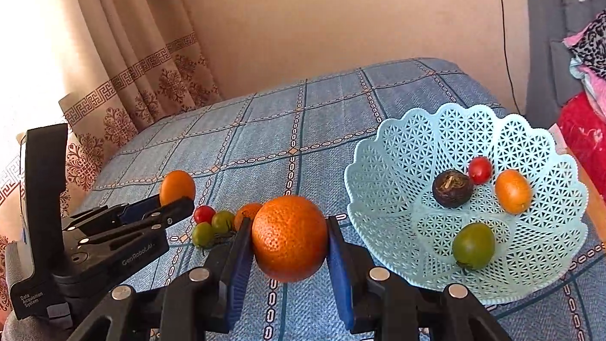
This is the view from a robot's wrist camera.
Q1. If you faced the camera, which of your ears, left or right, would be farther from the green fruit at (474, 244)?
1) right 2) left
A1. 1

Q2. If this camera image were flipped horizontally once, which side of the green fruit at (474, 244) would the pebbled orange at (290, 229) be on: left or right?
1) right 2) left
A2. 1

